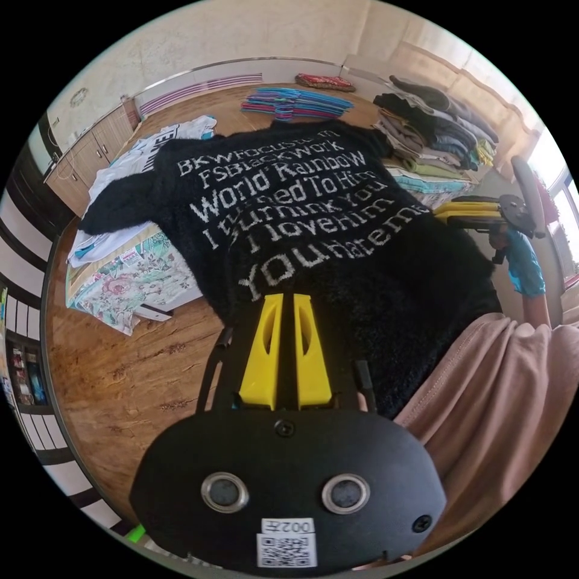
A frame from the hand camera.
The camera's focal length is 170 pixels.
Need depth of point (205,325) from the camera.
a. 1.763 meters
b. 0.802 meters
b

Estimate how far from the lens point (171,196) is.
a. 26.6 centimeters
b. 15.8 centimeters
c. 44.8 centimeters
a

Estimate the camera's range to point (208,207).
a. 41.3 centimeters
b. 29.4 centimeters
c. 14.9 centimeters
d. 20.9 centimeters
b

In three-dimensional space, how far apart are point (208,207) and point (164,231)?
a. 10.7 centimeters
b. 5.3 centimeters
a

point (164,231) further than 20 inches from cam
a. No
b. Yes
a

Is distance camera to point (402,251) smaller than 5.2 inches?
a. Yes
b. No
b

